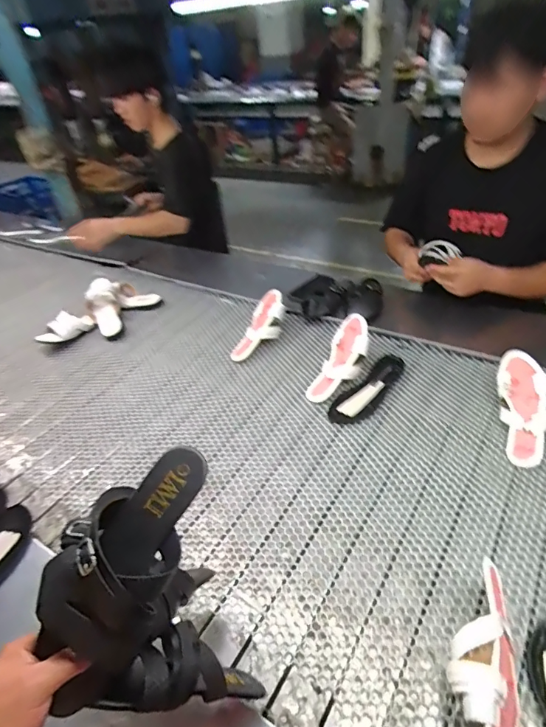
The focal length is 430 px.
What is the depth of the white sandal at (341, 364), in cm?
104.0
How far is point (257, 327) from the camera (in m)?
1.177
